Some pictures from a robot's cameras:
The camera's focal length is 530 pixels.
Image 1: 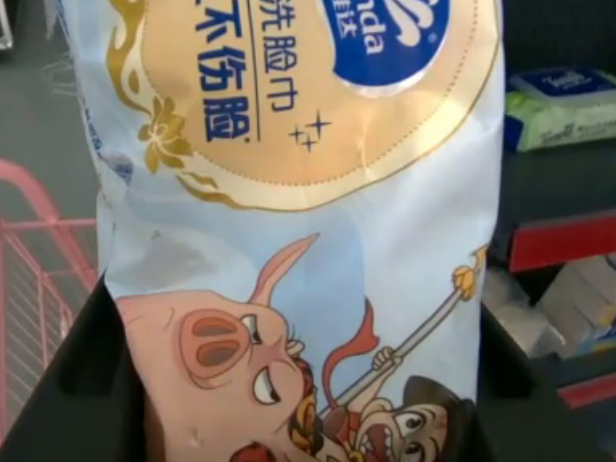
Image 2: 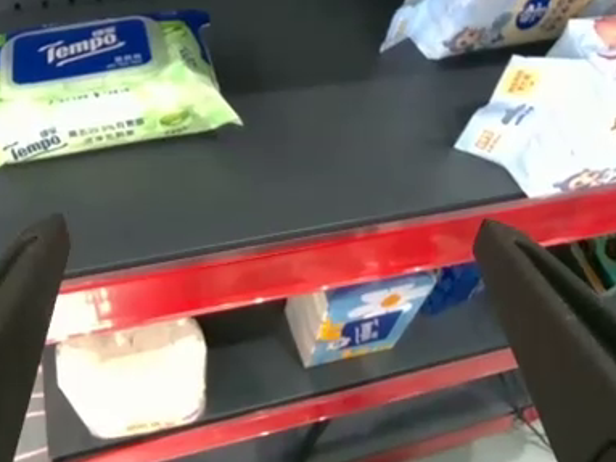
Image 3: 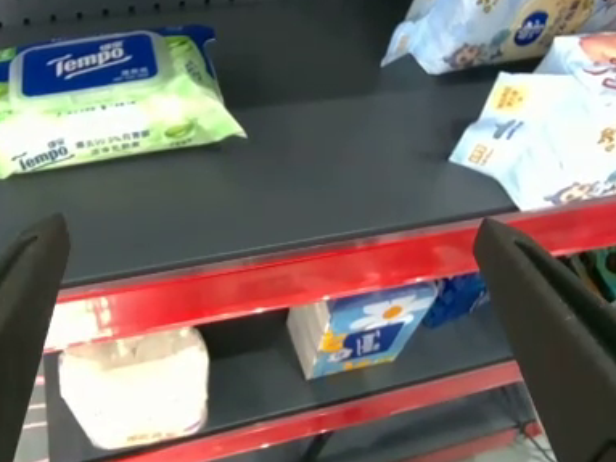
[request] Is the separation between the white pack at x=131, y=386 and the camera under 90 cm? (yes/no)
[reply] yes
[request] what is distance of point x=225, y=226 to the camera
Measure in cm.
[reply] 37.3
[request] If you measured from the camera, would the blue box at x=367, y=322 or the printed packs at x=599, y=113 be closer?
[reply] printed packs
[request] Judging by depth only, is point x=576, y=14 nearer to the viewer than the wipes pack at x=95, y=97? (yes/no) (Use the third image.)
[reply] no
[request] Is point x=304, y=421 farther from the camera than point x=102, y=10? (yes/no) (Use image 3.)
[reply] yes
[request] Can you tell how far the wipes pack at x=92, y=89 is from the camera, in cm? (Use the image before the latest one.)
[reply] 34.8
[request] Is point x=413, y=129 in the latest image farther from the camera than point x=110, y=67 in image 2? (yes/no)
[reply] yes
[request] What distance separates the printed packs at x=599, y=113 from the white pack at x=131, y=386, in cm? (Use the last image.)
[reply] 48.3
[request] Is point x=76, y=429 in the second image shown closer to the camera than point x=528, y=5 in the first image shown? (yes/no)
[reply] yes
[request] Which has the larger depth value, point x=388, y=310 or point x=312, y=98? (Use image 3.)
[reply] point x=388, y=310
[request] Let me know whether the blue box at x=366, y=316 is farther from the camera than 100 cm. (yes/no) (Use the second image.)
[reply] no
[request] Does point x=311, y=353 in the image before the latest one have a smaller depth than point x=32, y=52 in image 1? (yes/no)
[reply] yes
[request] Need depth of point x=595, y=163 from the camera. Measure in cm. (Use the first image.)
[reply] 63.5
